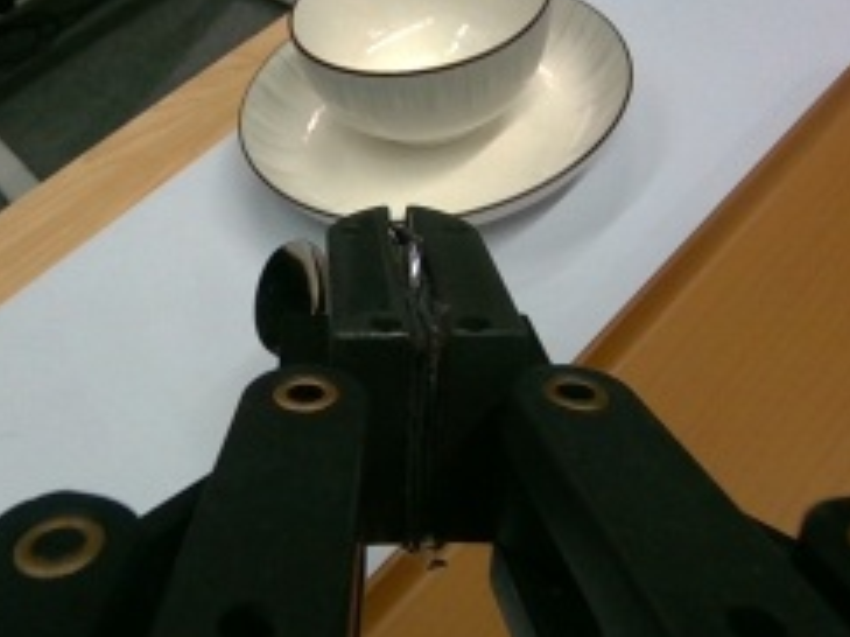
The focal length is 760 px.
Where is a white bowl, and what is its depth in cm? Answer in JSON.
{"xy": [421, 19], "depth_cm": 37.3}
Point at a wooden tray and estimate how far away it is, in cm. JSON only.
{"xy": [837, 344], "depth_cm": 25.2}
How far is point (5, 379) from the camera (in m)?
0.337
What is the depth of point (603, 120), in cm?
31.9
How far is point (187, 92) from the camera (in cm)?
49.3
